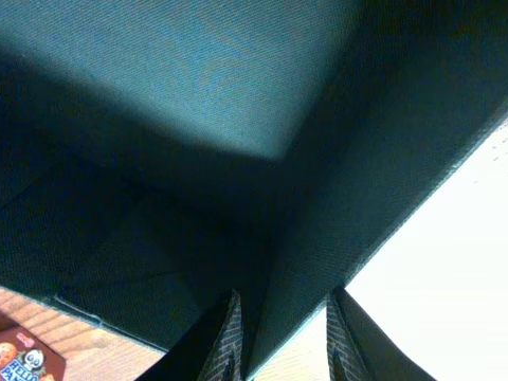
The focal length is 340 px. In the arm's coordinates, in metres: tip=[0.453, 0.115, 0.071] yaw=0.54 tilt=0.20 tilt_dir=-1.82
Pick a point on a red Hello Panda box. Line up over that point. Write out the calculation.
Red Hello Panda box: pixel (10, 356)
Where the gripper would land: (306, 170)
Offset right in the picture: about -0.242 m
Offset up in the picture: about -0.193 m
Picture right, in the arm's axes = (cos(yaw), sin(yaw)) = (cos(0.54), sin(0.54)) = (0.858, 0.514)
Picture up, in the arm's axes = (-sin(yaw), cos(yaw)) = (-0.514, 0.858)
Move = offset right * picture right + offset up * picture up = -0.242 * (0.858, 0.514) + (-0.193) * (-0.514, 0.858) = (-0.108, -0.290) m
New position = tip + move = (0.453, 0.115) + (-0.108, -0.290) = (0.345, -0.175) m
Length of the move = sqrt((-0.108)^2 + (-0.290)^2) = 0.309 m
Lined up already (within 0.02 m)? 0.309 >= 0.02, so no
